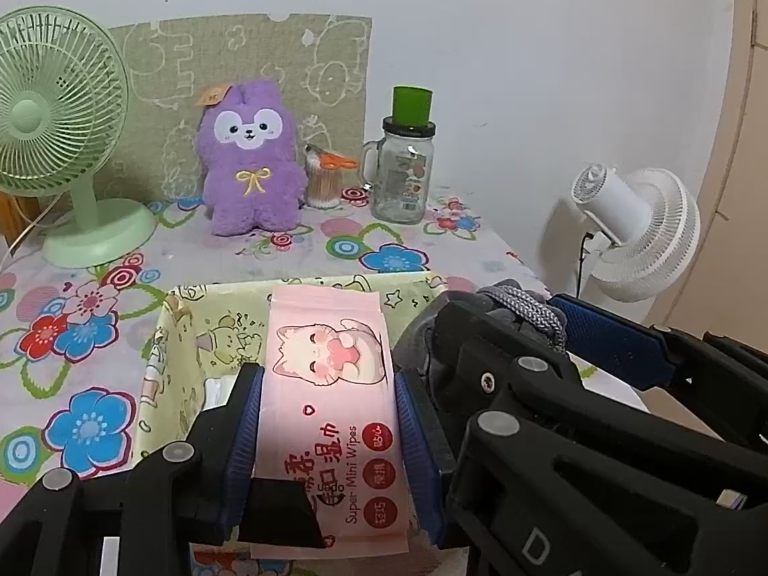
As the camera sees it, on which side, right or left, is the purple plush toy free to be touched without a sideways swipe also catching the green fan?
Right

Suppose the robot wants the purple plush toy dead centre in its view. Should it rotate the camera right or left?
Left

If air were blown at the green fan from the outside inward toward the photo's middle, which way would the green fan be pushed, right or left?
Right

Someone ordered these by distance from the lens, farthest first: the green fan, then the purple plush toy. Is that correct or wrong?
Wrong

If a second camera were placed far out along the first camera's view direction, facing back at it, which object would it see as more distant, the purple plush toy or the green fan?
The green fan

